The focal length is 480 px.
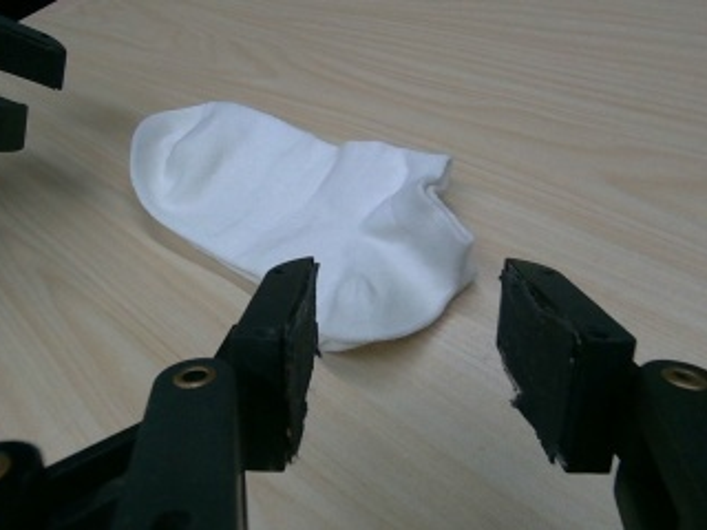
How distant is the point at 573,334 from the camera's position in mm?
65

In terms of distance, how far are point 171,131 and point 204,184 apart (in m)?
0.043

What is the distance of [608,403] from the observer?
0.065m

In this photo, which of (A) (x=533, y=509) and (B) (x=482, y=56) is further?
(B) (x=482, y=56)

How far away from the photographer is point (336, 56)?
298 millimetres

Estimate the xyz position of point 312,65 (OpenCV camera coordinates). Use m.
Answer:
(-0.025, -0.123, 0.296)

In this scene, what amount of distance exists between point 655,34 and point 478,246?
17.7 centimetres

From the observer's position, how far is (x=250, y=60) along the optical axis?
313 millimetres

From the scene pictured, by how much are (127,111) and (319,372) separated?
22.8cm

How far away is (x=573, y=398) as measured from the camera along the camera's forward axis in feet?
0.213

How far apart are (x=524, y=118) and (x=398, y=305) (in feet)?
0.410

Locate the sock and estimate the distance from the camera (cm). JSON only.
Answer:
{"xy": [308, 217], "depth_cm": 20.8}

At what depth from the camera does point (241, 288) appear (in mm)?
200

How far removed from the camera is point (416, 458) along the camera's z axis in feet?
0.485

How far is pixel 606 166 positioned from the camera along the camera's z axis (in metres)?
0.205

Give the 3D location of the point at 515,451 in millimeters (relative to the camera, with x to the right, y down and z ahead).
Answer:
(49, 57, 144)

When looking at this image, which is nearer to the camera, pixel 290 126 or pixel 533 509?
pixel 533 509

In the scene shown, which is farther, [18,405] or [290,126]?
[290,126]
